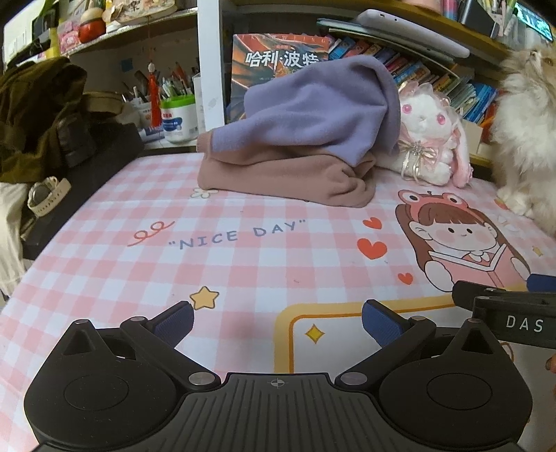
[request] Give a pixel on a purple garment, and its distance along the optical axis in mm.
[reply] x=313, y=115, 307 millimetres
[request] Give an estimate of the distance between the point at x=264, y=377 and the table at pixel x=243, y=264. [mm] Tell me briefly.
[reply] It's about 185 millimetres.
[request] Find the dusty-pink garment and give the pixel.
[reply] x=288, y=177
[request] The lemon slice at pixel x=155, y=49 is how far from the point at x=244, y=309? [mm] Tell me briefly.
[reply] I'd need a view that shows the lemon slice, and this one doesn't.
